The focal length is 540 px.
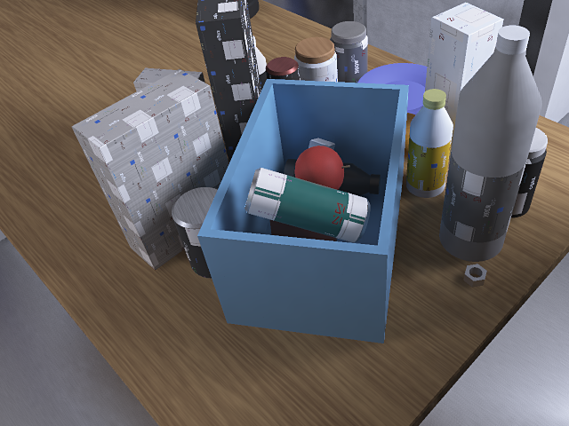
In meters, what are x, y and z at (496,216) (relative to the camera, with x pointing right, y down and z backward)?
(0.262, 0.004, -0.660)

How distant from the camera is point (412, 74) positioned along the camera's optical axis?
1.030m

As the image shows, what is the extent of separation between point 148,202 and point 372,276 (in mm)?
311

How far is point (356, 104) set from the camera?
2.494 feet

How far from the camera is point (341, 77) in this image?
103.0cm

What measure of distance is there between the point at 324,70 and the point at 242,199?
1.190 ft

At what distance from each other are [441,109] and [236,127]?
0.928 feet

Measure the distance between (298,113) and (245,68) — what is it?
0.397ft

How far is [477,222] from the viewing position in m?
0.669

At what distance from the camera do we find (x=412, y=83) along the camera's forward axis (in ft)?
3.349

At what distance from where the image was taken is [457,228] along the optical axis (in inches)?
27.40

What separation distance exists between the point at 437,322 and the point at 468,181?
179mm

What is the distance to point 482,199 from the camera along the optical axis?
640mm

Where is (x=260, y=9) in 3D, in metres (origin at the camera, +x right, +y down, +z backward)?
(-0.056, -0.488, -1.305)

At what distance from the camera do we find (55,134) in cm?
103.2

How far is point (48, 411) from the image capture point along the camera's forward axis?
1477 millimetres

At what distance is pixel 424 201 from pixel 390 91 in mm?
180

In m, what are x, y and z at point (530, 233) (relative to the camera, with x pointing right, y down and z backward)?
(0.345, 0.029, -0.746)
